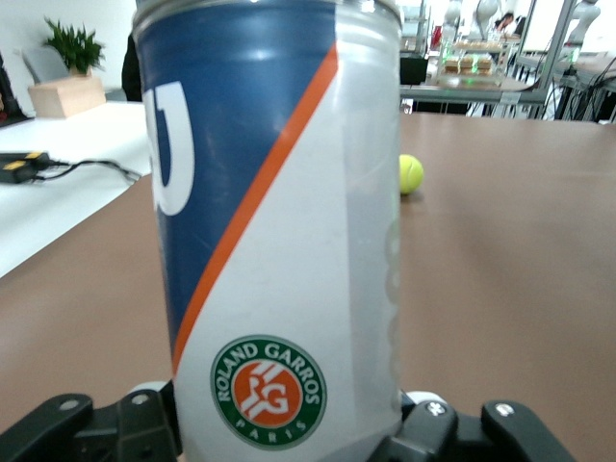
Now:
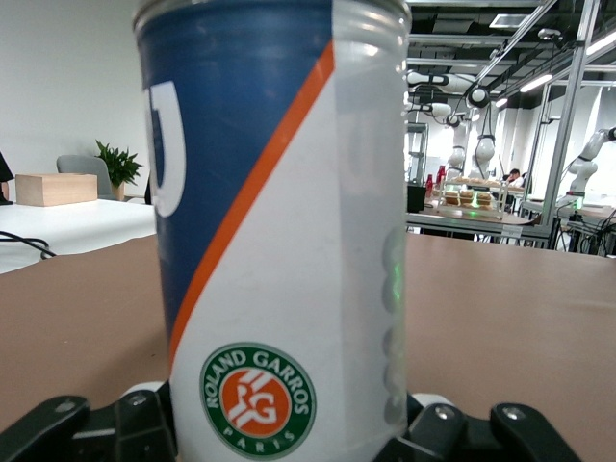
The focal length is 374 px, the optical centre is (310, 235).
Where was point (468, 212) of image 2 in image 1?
[466, 79]
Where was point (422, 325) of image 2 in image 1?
[459, 207]
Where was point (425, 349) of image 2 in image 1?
[467, 225]
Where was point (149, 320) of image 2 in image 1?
hidden
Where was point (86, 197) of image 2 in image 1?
[96, 102]
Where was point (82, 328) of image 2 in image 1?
hidden
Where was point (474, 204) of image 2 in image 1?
[473, 71]
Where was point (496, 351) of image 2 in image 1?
[516, 222]
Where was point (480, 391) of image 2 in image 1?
[511, 251]
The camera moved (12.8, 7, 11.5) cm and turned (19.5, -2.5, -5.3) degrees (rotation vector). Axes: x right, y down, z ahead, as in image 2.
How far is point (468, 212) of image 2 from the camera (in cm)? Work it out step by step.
Match in image 1: (466, 79)
Lens distortion: small
With the camera's turn undone = (466, 79) rotated by (-19.5, 2.5, 5.3) degrees = (481, 227)
Disparity in y = 227 - 212 = 15 px
Pixels from centre = 227 - 235 = -8 px
Depth = (focal length * move down - pixels from centre * move ahead) / disparity = (374 * 7 - (-8) * 11.5) / 15 = (2618 - (-92)) / 15 = 2710 / 15 = 180.7 cm
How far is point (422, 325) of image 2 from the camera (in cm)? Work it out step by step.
Match in image 1: (459, 207)
Lens distortion: small
With the camera's turn undone = (459, 207) rotated by (-19.5, 2.5, 5.3) degrees = (481, 353)
Disparity in x = 481 - 422 = 59 px
Pixels from centre = 481 - 310 = 171 px
Depth = (focal length * move right - pixels from centre * move ahead) / disparity = (374 * 12.8 - 171 * 11.5) / 59 = (4787.2 - 1966.5) / 59 = 2820.7 / 59 = 47.8 cm
